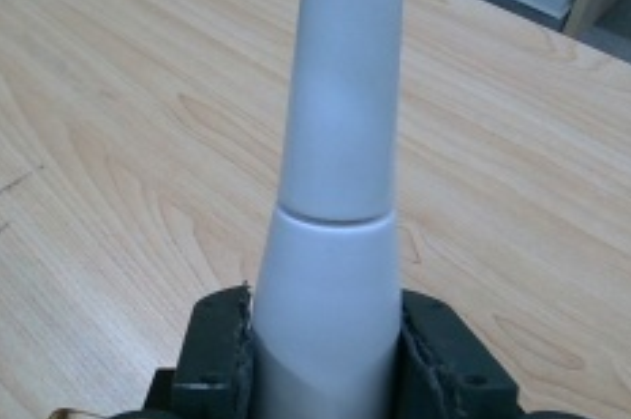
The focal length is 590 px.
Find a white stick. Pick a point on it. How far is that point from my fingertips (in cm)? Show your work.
Where the fingertips would meet: pixel (312, 333), depth ≈ 11.2 cm
White stick: pixel (327, 303), depth ≈ 8.1 cm
Forward = object depth - fingertip depth = 8.1 - 11.2 = -3.1 cm
Right of the fingertips ≈ 0.0 cm
Down from the fingertips ≈ -0.6 cm
Straight-line distance = √(forward² + right² + down²) = √((-3.1)² + 0.0² + (-0.6)²) = 3.2 cm
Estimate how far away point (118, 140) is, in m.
0.292
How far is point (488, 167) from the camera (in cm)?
27.8
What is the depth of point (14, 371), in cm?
22.5
